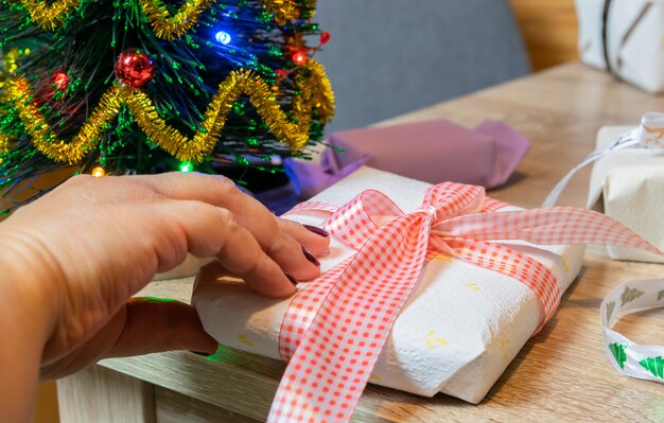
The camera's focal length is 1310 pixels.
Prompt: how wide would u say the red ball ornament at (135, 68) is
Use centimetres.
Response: Something like 2.2 centimetres.

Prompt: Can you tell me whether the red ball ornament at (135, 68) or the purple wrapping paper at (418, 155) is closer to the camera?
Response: The red ball ornament is the nearer one.

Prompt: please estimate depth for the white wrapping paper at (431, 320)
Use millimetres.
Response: Estimated at 643 millimetres.

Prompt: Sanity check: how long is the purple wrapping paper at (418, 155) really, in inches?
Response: 6.8 inches.

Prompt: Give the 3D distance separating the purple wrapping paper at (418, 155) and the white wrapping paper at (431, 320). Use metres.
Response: ~0.292 metres

